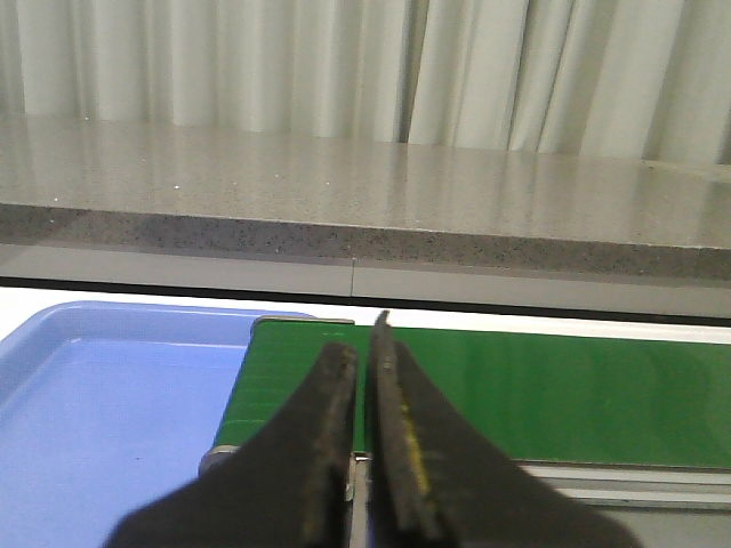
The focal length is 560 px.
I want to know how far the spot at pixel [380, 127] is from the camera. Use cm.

Around 115.2cm

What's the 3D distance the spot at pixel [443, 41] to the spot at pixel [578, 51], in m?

Around 0.264m

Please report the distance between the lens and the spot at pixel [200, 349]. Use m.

Around 0.520m

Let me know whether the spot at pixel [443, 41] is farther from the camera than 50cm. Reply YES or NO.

YES

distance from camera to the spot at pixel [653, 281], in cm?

Around 62.9cm

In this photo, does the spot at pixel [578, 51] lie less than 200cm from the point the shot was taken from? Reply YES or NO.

YES

